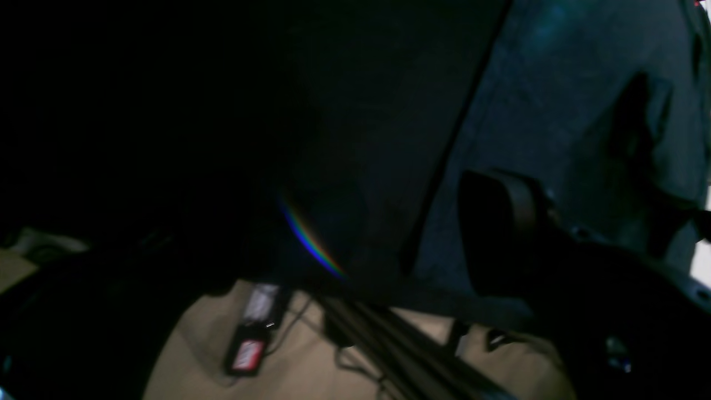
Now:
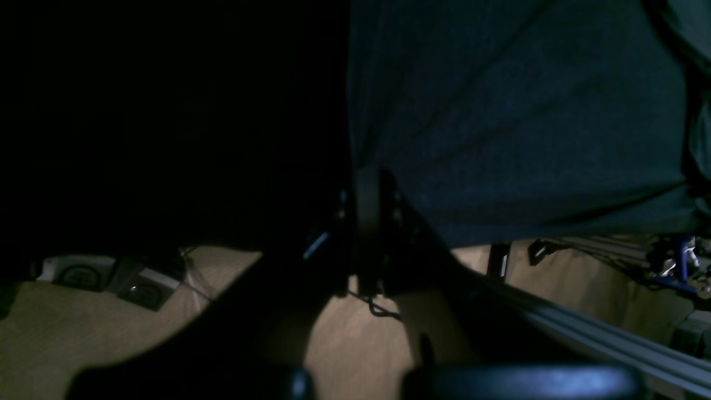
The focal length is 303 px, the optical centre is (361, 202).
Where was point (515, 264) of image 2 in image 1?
[471, 346]
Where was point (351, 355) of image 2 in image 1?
out of view
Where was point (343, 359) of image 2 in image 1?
out of view
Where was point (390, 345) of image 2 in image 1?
out of view
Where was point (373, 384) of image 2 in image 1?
out of view
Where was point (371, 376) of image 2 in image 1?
out of view
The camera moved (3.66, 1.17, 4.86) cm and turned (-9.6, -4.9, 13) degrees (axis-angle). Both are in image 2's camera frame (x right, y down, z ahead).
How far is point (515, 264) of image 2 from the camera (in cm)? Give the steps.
Match in image 1: (471, 346)
Lens distortion: small
Without the rotation = (471, 346) rotated by (9.6, 4.9, -13) degrees = (518, 262)
Disparity in x = 518 - 515 = 3 px, too small to triangulate
Depth by eye ~ 156.9 cm
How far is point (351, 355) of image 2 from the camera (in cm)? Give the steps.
Match in image 1: out of view, so can't triangulate
Depth by eye ~ 105.1 cm
